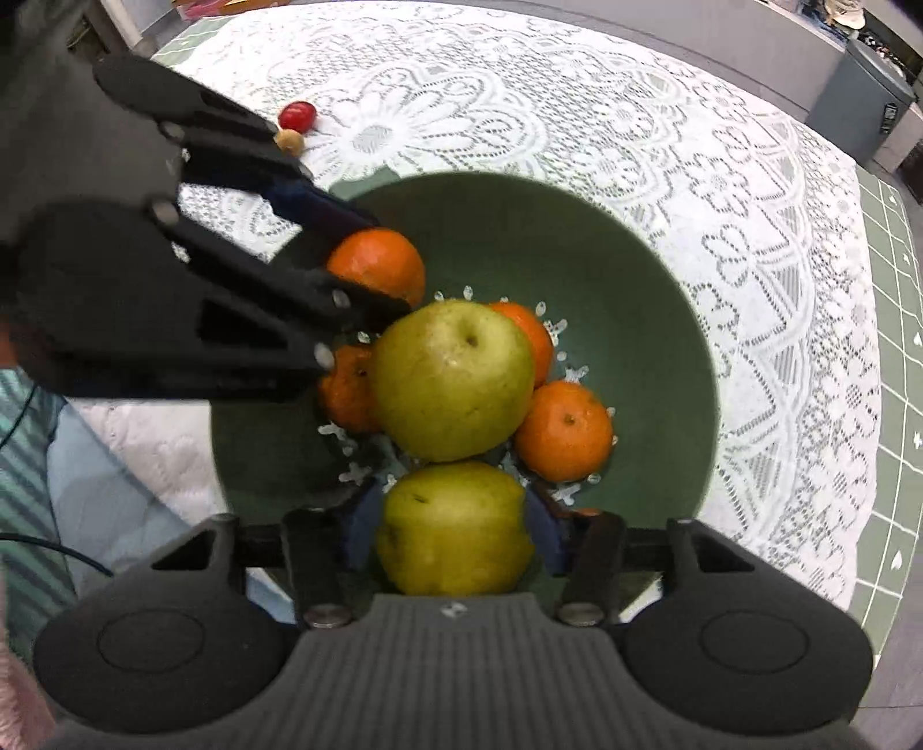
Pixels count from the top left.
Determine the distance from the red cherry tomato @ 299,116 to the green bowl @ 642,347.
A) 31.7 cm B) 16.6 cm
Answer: A)
